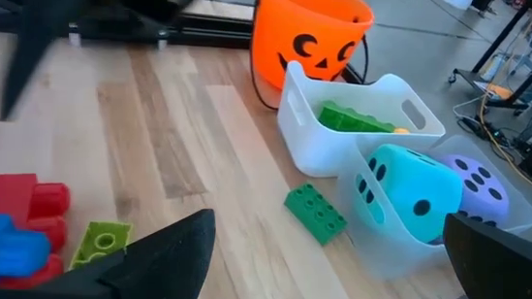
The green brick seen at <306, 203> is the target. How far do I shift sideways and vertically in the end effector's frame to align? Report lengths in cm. 0.6cm to the left / 9.2cm down
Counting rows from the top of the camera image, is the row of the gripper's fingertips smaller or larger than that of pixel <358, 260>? smaller
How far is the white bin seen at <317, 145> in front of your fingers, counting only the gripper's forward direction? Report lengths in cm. about 24.1cm
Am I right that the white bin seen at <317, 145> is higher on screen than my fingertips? yes
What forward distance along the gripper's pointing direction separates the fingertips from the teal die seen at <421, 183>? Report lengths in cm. about 17.5cm
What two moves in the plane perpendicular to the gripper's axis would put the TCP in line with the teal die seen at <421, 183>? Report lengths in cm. 10.0cm to the right / 6.0cm down
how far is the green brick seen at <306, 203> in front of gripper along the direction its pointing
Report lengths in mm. about 200mm
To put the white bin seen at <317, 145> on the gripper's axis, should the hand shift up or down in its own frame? down
